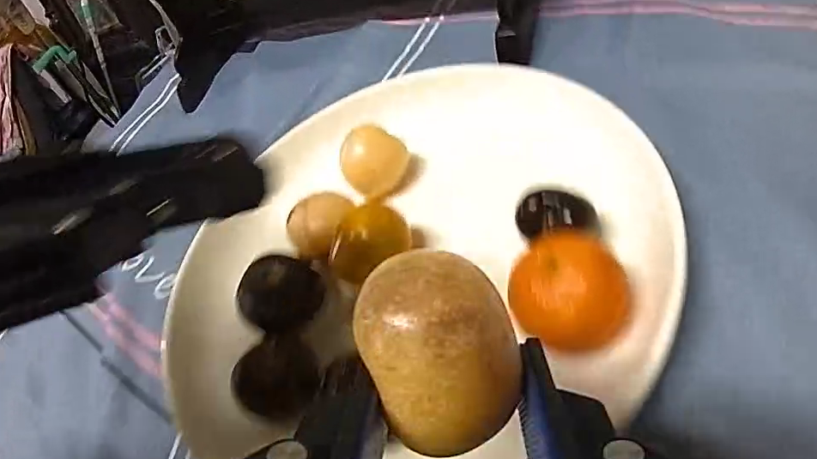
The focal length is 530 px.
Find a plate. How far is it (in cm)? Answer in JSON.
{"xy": [549, 126], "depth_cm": 26.5}
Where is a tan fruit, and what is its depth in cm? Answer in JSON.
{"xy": [435, 353], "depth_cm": 9.9}
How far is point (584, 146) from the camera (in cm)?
24.8
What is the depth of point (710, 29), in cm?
28.6
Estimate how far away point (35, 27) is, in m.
1.544
